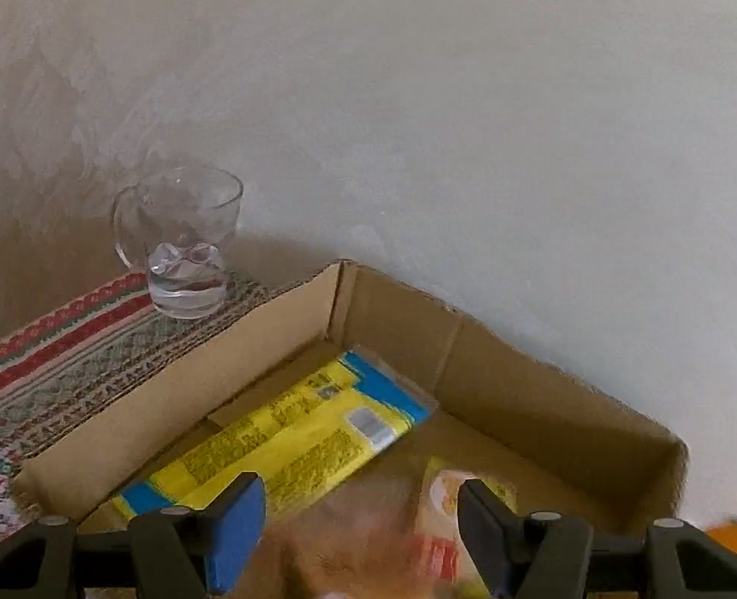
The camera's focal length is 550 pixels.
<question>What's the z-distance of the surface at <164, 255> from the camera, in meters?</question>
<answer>~0.398 meters.</answer>
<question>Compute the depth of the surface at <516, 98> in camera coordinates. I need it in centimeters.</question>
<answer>~29.8 centimeters.</answer>
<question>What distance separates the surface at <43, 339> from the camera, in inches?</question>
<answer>~14.1 inches.</answer>
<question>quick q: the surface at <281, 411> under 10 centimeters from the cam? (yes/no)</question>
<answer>No.</answer>
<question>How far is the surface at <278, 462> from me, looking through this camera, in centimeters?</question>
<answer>~27.8 centimeters.</answer>
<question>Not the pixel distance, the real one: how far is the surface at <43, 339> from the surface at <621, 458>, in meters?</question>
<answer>~0.402 meters.</answer>
